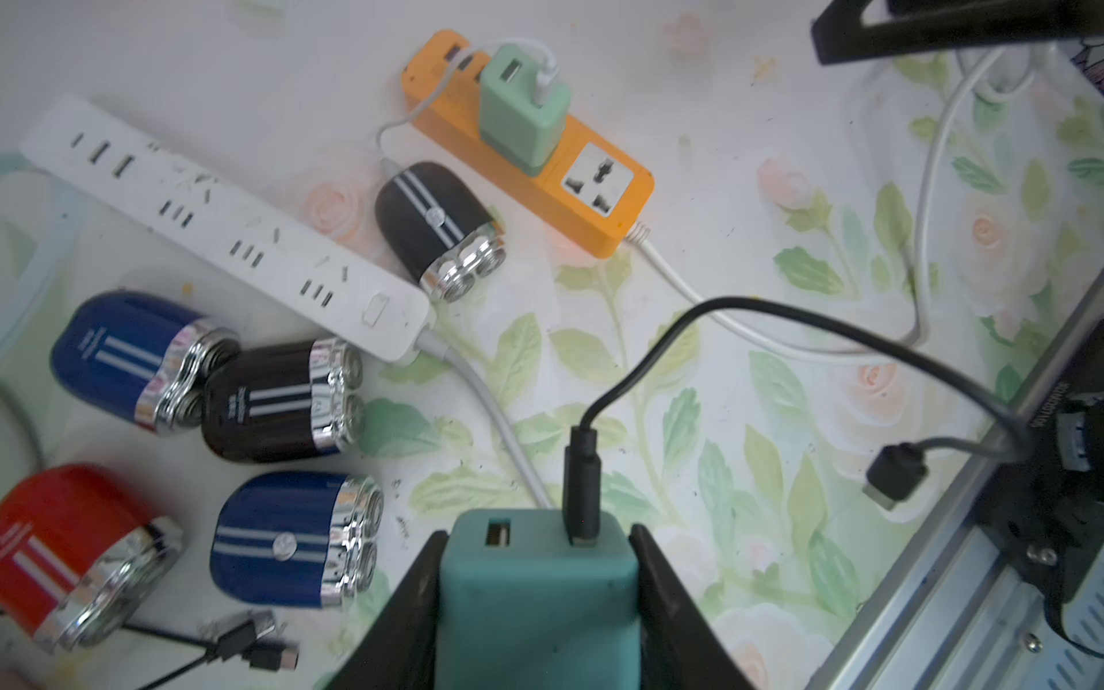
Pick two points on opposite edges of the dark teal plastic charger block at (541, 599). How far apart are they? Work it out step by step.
True size ~ 3.8 cm
Edge pixels: (440, 599), (636, 599)
Apparent size = 636 - 440 = 196 px
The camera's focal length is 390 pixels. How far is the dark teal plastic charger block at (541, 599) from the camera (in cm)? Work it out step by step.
Distance = focal length * true size / apparent size = 390 * 3.8 / 196 = 7.6 cm
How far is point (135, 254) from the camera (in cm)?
21.8
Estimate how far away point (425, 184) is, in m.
0.213
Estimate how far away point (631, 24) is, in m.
0.289
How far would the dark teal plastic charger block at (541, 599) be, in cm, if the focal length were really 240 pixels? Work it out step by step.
Distance = focal length * true size / apparent size = 240 * 3.8 / 196 = 4.7 cm
